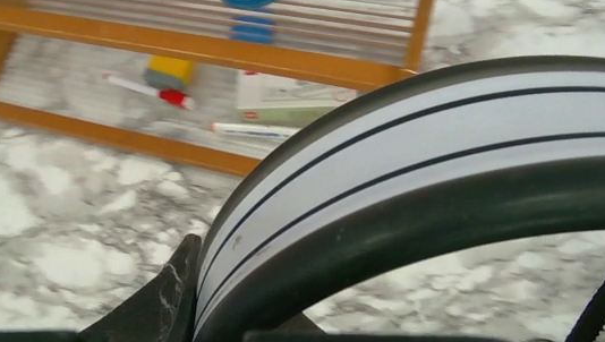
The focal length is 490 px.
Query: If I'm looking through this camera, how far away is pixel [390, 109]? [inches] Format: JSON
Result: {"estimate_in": 3.4}
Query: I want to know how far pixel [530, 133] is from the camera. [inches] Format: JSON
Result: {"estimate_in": 2.8}
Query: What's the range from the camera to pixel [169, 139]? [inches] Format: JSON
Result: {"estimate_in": 19.3}
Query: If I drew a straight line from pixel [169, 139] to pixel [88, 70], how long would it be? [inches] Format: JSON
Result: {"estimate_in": 6.1}
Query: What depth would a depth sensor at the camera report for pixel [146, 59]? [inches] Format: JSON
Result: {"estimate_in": 21.4}
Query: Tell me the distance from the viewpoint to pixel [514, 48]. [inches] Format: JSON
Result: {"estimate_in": 20.1}
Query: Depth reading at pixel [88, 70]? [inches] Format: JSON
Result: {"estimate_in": 21.7}
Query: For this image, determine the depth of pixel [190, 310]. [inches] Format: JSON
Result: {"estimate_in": 3.4}
